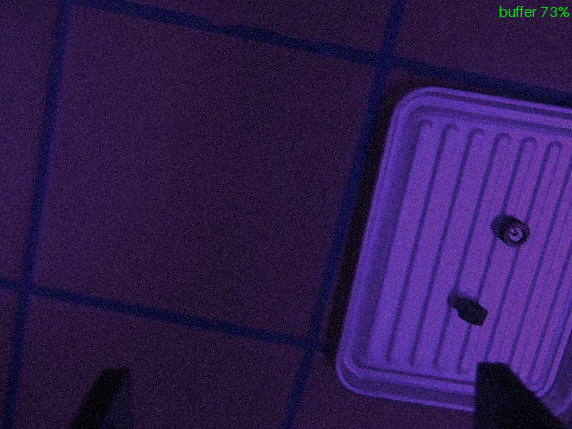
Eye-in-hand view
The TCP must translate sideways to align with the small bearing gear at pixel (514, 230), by 0.18 meters to the right.
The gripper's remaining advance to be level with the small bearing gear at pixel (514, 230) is 0.28 meters.
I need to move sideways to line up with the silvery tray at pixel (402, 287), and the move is 0.10 meters to the right.
